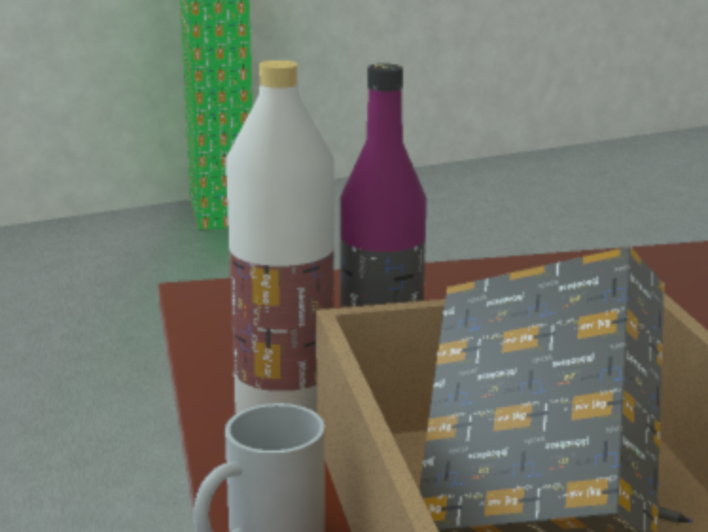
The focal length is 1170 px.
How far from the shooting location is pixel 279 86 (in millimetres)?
935

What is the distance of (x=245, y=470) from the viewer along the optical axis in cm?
81.5

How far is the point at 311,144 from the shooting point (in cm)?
94.6

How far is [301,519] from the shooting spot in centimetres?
83.0

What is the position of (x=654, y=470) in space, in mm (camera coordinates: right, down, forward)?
(200, 137, 773)

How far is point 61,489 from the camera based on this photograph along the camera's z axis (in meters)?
2.316

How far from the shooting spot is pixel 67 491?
2.310 meters

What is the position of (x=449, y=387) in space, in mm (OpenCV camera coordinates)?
(70, 88, 854)

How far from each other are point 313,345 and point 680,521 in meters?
0.332

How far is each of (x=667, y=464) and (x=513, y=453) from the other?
0.234 m

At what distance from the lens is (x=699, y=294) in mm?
1300

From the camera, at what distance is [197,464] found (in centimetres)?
97.1

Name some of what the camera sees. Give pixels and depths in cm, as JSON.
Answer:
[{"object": "box", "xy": [548, 409], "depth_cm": 78.9}, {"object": "mug", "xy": [269, 489], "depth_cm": 81.4}, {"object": "bottle", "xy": [279, 245], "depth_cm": 95.4}]
